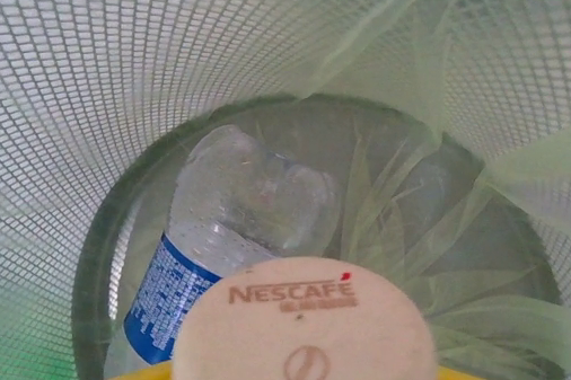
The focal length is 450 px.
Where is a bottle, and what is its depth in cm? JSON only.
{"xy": [306, 367], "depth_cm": 6.1}
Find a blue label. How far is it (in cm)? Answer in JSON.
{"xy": [173, 284], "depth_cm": 15.4}
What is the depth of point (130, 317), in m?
0.17
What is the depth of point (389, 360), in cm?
6.3
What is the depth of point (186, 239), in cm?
15.7
